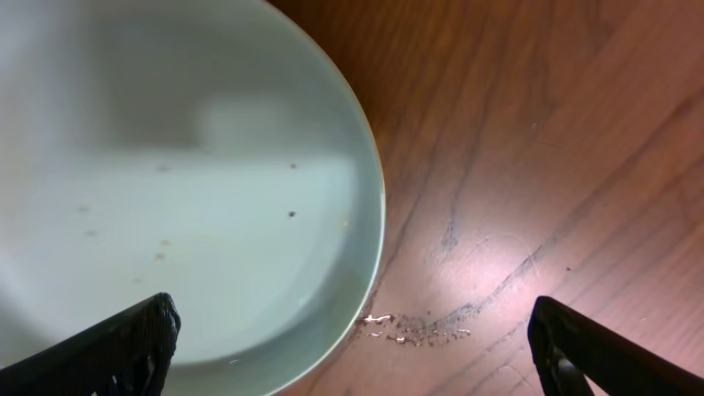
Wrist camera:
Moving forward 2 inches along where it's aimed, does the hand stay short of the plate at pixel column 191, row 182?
Yep.
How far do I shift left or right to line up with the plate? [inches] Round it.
Roughly 3 inches left for the plate.
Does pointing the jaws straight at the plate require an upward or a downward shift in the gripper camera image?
In the picture, up.
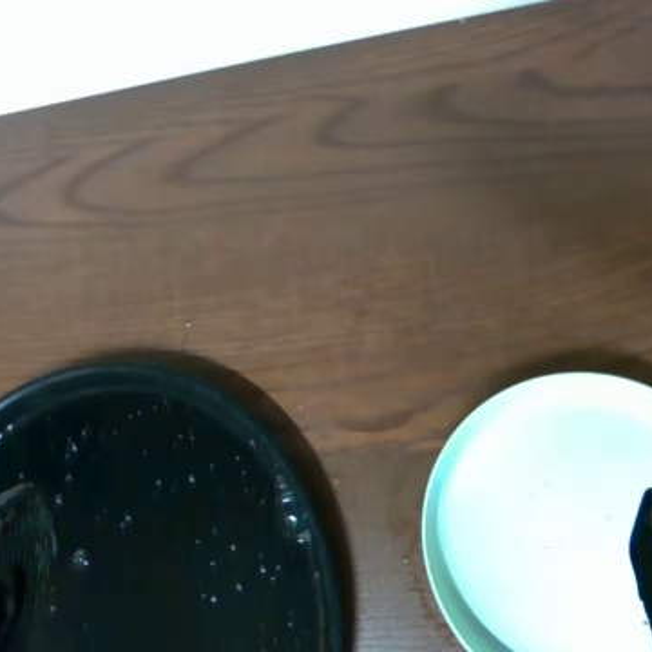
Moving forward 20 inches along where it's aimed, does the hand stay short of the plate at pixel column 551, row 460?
Nope.
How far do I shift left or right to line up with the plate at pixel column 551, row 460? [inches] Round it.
Roughly 5 inches right for the plate at pixel column 551, row 460.
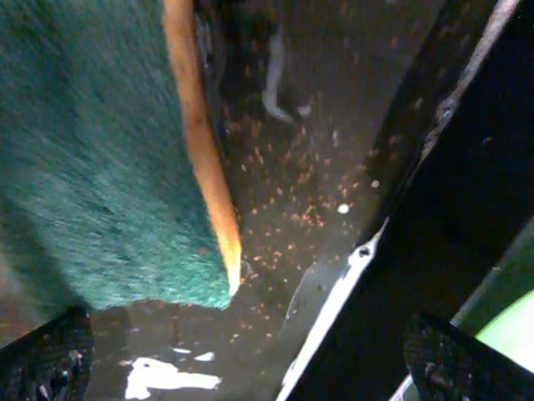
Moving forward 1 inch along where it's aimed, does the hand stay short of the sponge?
Nope.
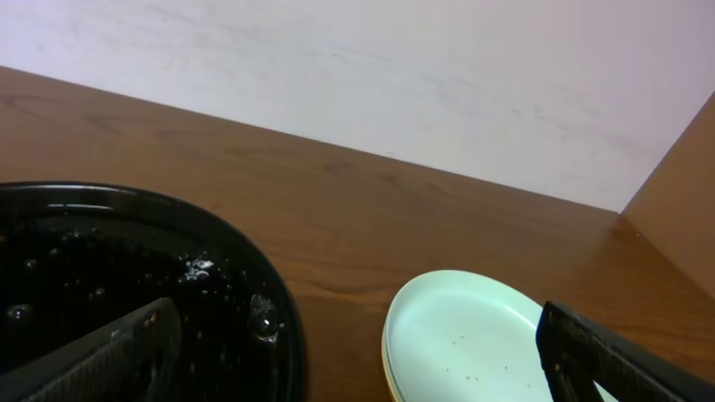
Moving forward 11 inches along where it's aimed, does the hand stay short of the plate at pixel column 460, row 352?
Nope.
